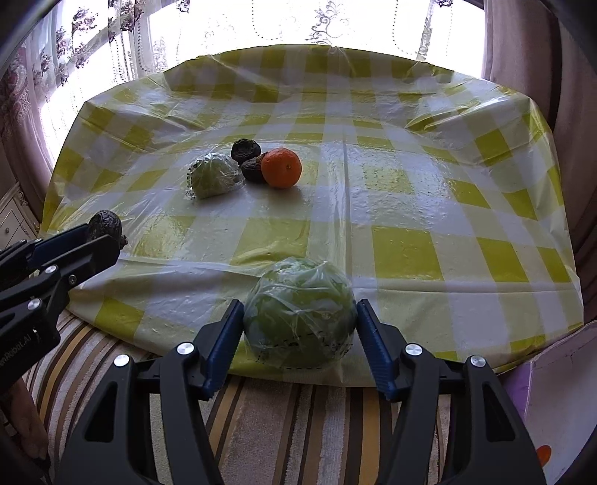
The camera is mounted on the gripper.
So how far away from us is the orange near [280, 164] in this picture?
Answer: 21.1cm
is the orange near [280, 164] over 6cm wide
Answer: No
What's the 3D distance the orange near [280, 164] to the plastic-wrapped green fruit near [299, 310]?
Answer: 15.9cm
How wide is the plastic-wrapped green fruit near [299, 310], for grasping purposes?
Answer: 5.3cm
